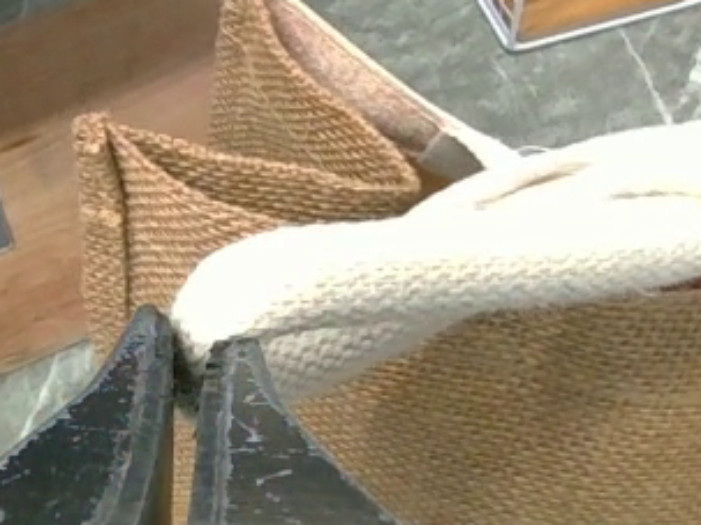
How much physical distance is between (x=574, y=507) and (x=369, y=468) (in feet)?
0.159

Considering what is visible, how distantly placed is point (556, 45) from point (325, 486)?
0.532m

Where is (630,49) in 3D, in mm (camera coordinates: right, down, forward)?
(157, -121, 581)

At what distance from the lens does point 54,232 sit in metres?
0.510

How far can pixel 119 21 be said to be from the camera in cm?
58.8

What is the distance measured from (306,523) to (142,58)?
527mm

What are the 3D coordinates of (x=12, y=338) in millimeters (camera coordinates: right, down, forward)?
(-168, 38, 482)

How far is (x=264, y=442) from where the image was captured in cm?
9.5

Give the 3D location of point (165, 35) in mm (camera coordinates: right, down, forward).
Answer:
(-110, -135, 580)

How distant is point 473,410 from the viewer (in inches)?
8.39

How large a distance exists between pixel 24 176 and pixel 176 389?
452 mm

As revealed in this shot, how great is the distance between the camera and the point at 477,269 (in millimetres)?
138

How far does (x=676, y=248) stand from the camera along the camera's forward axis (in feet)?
0.476

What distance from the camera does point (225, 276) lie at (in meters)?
0.133

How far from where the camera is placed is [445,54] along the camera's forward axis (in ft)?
1.908

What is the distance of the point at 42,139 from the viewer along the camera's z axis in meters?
0.540
